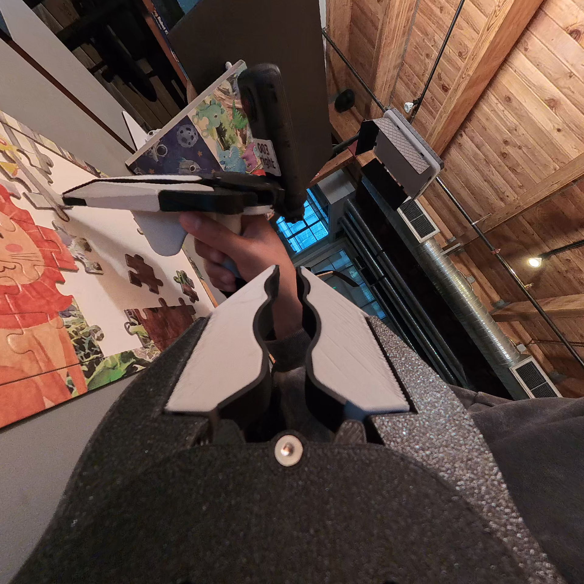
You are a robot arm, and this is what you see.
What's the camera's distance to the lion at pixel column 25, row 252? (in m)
0.14 m
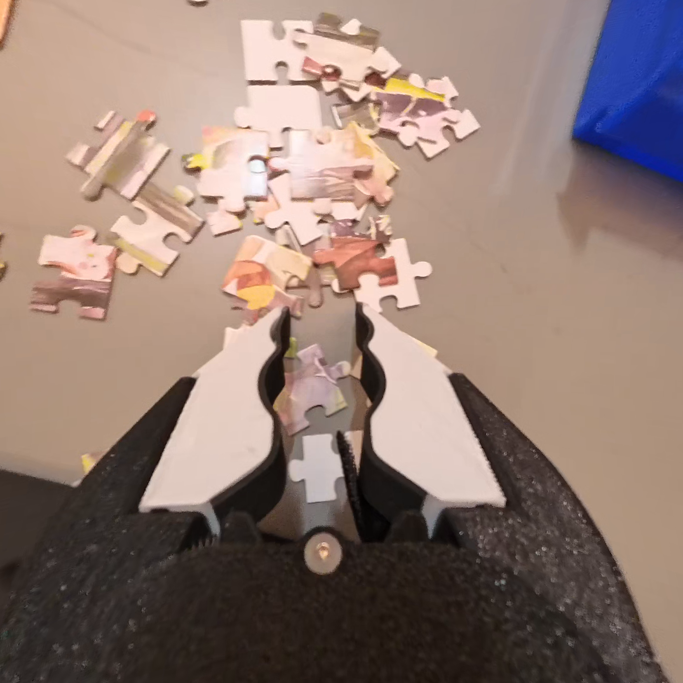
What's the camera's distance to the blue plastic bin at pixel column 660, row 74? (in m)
0.13 m
